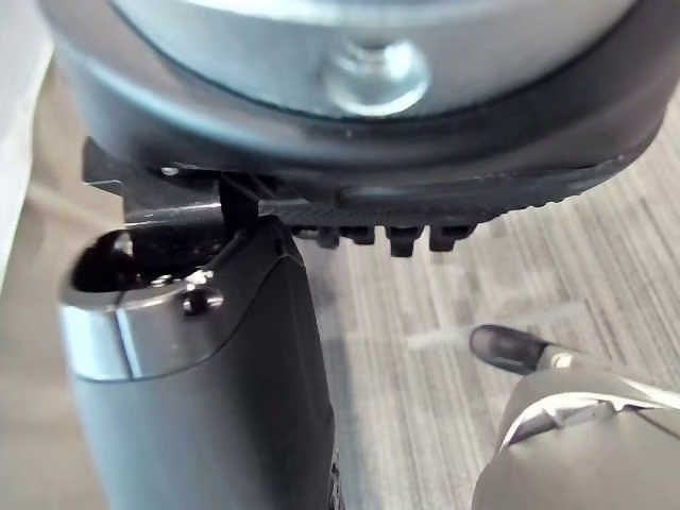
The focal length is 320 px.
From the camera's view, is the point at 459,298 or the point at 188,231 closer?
the point at 188,231

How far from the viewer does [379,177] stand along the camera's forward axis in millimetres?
52

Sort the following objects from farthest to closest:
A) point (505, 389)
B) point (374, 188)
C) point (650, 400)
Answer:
1. point (505, 389)
2. point (650, 400)
3. point (374, 188)

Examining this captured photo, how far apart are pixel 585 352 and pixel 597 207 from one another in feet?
0.844

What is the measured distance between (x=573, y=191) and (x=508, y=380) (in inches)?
23.92

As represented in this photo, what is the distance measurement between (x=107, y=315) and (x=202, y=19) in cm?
3.8

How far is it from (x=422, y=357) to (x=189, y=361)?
24.61 inches

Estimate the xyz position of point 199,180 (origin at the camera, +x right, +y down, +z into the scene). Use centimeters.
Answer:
(-2.2, -1.2, 4.8)

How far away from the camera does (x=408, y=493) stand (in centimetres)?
59.2

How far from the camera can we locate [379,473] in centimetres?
61.0

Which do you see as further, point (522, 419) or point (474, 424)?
point (474, 424)

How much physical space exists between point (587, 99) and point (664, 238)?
720mm

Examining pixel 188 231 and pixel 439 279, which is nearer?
pixel 188 231

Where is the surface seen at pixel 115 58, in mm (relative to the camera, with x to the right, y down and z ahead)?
(-29, -25, 39)

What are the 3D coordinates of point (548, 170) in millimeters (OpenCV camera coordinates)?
(33, -15, 53)

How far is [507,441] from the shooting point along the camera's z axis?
0.652 feet

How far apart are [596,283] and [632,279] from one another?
56 millimetres

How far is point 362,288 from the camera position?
0.666 metres

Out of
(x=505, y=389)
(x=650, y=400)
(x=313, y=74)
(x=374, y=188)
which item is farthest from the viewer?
(x=505, y=389)

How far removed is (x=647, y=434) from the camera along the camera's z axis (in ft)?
0.503

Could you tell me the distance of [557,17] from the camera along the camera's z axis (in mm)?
43

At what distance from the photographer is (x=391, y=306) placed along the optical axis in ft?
2.116

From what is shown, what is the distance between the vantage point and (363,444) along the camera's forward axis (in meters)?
0.624
